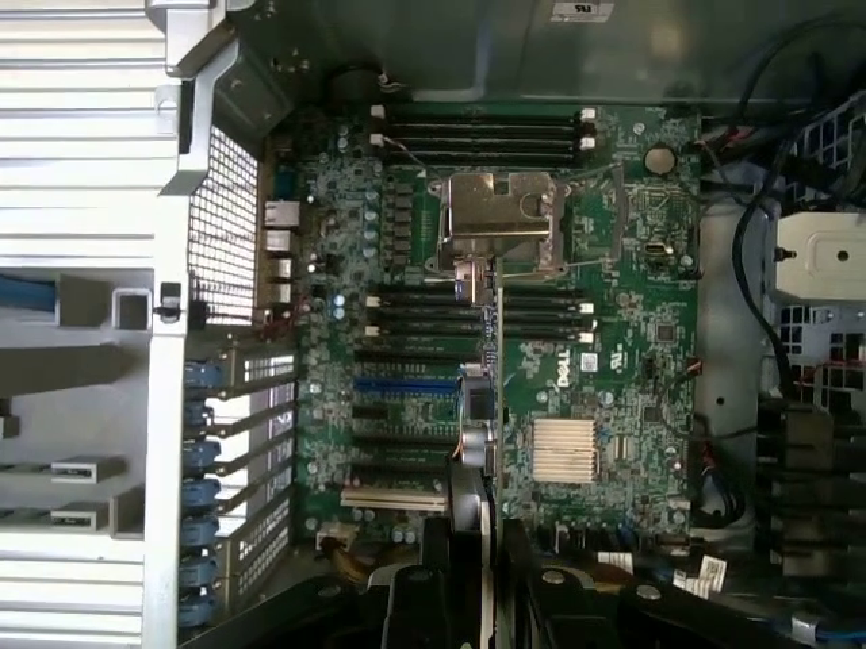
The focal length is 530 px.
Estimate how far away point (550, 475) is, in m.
0.374
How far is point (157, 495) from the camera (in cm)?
24.2
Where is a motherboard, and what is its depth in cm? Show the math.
Location: (575, 321)
Edge pixels: (296, 325), (695, 319)
Size in pixels = √((695 - 296)² + (325 - 319)²) = 399 px
Physical size ≈ 28.8 cm
Depth = focal length × physical size / size in pixels = 530 × 28.8 / 399 = 38.3 cm
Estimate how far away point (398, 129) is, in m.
0.382
